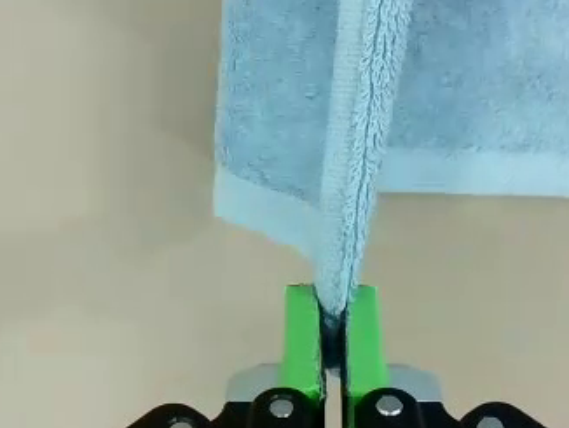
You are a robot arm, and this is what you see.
How far off is the spot at pixel (4, 74) from whoever took this picture? A rough figure will do.

24 cm.

I'm checking: the spot at pixel (44, 247) further than 17 cm from the camera? (yes/no)

yes

the camera and the spot at pixel (105, 219) less than 10 cm apart? (yes/no)

no

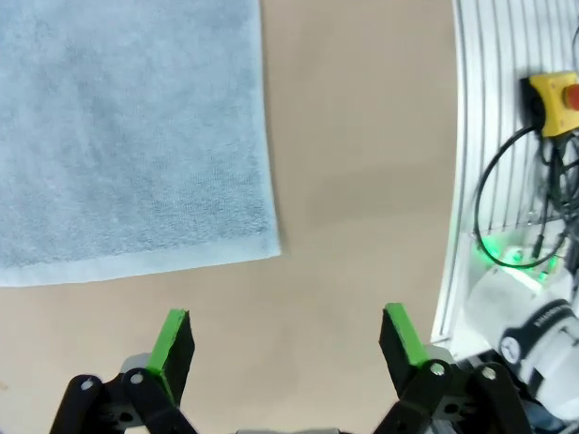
How far off is the spot at pixel (453, 28) from whoever took this picture? A rough figure will do.

20 cm.

I'm checking: the spot at pixel (375, 314) further than 40 cm from the camera? (yes/no)

no

the camera and the spot at pixel (16, 211) less than 43 cm apart? (yes/no)

yes

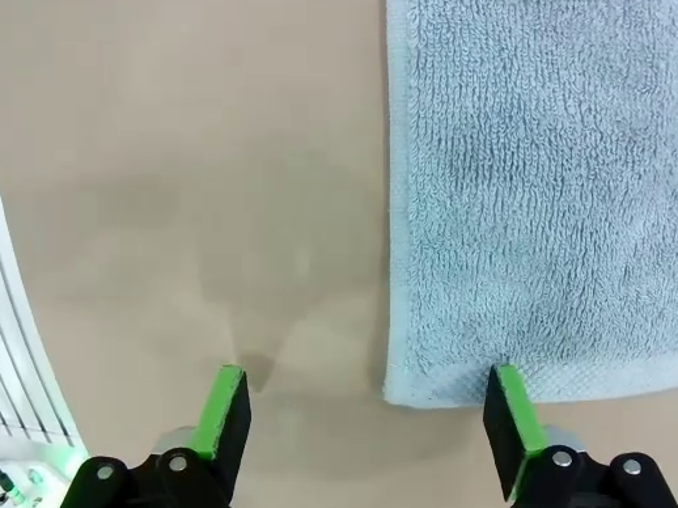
How far off is the spot at pixel (267, 89) from whoever took this picture? A rough figure will do.

12 cm.

I'm checking: the spot at pixel (501, 392) further than 6 cm from the camera? (yes/no)

yes

the camera and the spot at pixel (90, 368) less than 40 cm apart? (yes/no)

yes

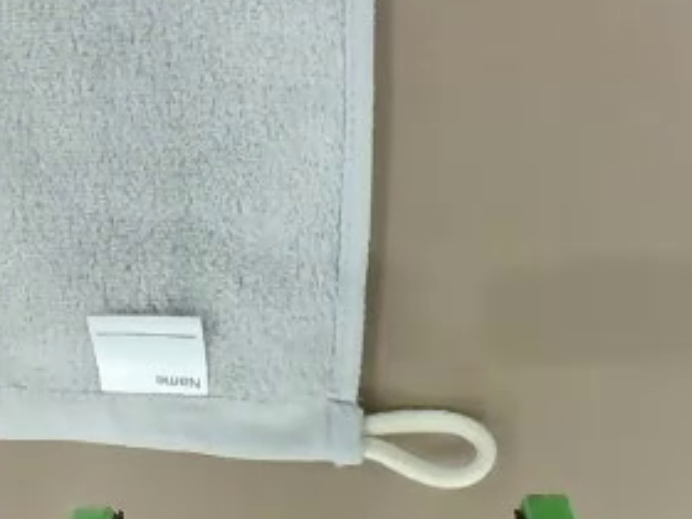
How far off is the spot at pixel (248, 43) from whoever took this picture? A rough figure will do.

22 cm.

I'm checking: the spot at pixel (569, 255) further than 10 cm from the camera? (yes/no)

yes

the camera and the spot at pixel (638, 142) less than 50 cm apart? (yes/no)

yes

